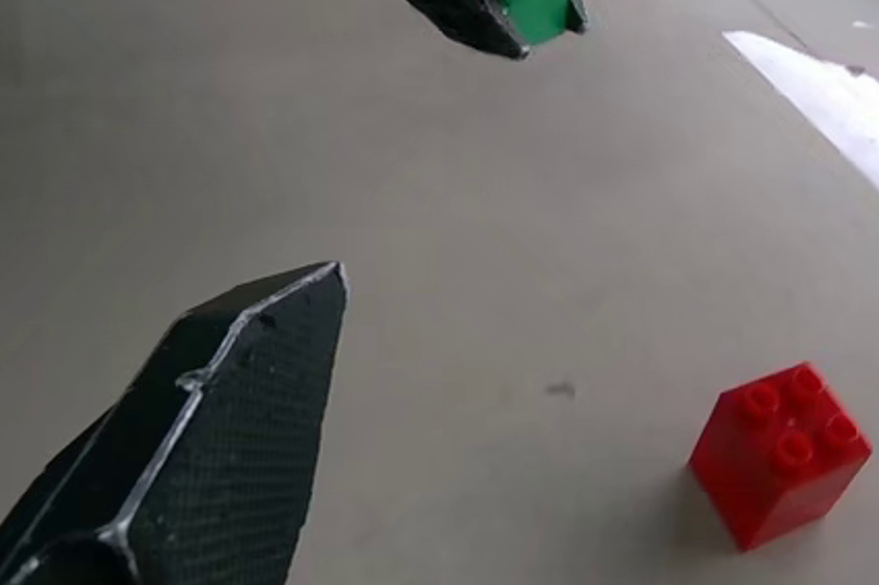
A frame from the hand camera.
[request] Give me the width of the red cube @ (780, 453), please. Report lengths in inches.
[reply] 1.8 inches
